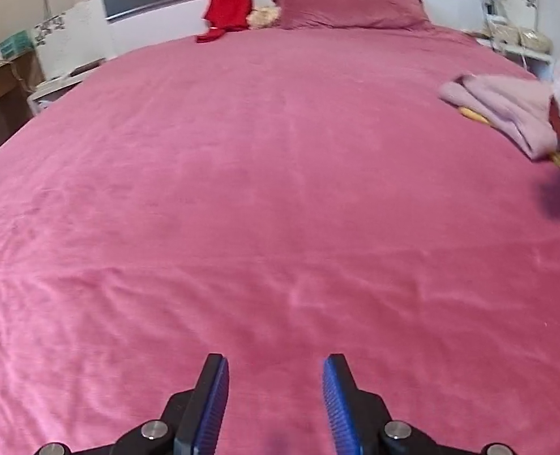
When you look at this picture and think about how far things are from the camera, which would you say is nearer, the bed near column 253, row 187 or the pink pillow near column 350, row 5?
The bed

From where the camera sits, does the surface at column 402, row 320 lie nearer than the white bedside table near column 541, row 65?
Yes

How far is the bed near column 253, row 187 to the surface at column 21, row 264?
11in

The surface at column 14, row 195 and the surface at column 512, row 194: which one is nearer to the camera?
The surface at column 512, row 194

